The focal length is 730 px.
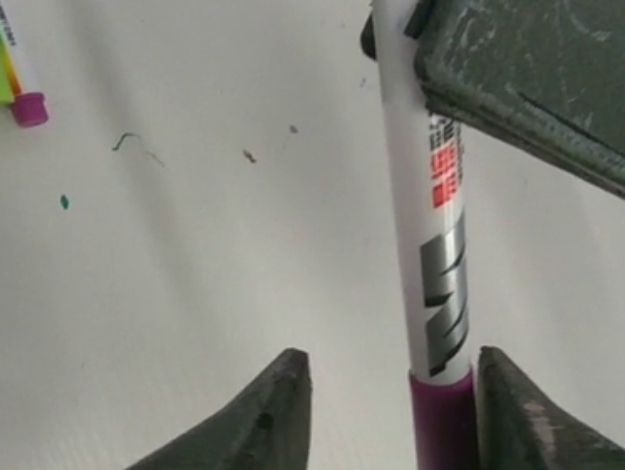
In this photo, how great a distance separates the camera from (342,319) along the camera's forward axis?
0.292m

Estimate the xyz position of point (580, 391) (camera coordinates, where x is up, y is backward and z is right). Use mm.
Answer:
(-88, -386, 150)

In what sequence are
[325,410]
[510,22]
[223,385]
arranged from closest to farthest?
[510,22]
[223,385]
[325,410]

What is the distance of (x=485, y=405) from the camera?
0.392 feet

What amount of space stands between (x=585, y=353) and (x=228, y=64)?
0.256 meters

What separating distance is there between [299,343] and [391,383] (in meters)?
0.050

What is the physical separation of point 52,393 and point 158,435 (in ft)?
0.116

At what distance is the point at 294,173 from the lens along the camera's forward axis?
29.3 cm

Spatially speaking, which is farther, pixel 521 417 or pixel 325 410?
pixel 325 410

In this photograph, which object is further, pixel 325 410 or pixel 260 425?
pixel 325 410

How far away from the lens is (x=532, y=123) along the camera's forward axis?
9.1cm

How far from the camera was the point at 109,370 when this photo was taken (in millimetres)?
230

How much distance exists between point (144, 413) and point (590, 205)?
31.2cm

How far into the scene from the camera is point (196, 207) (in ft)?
0.859

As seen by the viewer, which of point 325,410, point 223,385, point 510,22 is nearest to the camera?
point 510,22

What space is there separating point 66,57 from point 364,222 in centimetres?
13.1

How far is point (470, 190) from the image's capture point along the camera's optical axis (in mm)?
361

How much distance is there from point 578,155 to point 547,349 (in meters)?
0.303

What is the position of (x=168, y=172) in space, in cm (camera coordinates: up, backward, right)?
(2.1, -25.8, -4.8)

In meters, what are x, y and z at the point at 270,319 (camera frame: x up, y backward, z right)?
(-0.031, -0.271, -0.015)

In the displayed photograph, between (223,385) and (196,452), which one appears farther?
(223,385)

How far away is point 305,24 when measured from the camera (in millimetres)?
315

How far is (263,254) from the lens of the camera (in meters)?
0.275
